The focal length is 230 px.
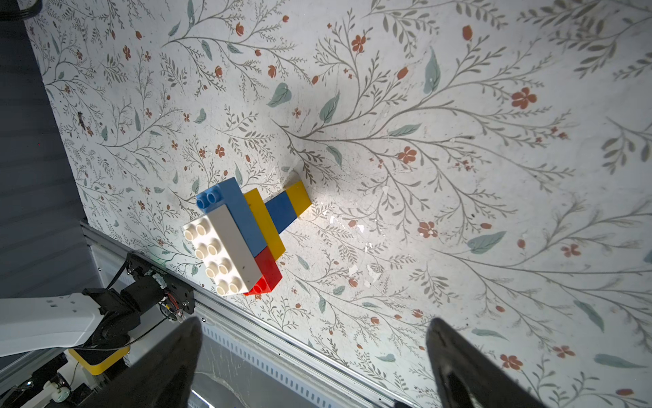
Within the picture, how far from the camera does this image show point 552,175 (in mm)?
184

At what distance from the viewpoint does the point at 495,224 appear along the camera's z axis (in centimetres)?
21.2

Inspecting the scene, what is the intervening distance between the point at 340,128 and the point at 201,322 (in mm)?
489

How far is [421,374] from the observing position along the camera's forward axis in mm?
301

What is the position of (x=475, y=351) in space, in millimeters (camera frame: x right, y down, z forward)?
(51, 45, 73)

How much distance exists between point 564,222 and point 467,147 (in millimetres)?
96

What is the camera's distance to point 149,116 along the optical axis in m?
0.359

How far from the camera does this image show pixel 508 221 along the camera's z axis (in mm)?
207

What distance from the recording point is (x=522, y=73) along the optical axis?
172 mm

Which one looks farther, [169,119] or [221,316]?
[221,316]

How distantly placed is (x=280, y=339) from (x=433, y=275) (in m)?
0.290

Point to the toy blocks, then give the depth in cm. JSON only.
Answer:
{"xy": [243, 233], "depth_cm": 18.7}

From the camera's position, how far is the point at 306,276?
33.1cm

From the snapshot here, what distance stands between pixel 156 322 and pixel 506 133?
2.557 ft

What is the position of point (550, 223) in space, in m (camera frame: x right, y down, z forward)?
(0.201, 0.019, 0.195)

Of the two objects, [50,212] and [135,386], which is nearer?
[135,386]

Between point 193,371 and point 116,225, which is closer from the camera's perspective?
point 193,371

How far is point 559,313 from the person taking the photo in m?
0.213
